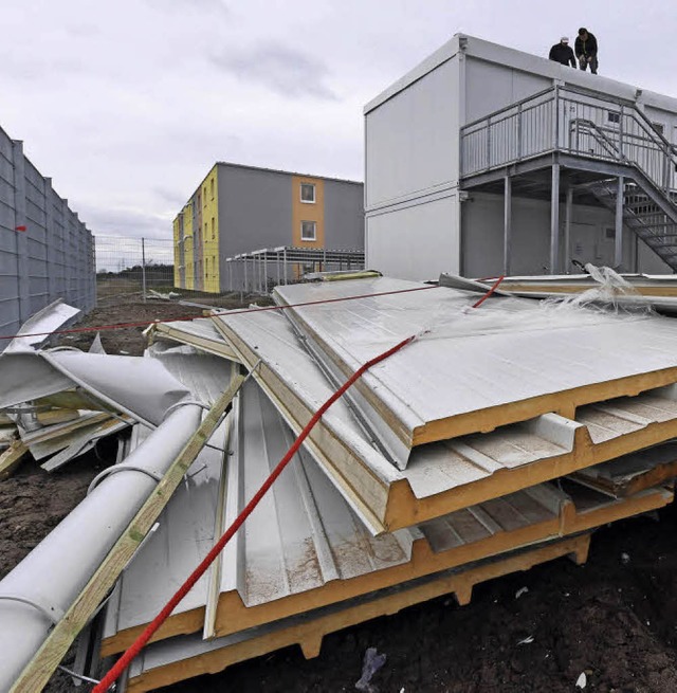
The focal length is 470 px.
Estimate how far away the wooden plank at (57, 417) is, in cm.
358.4
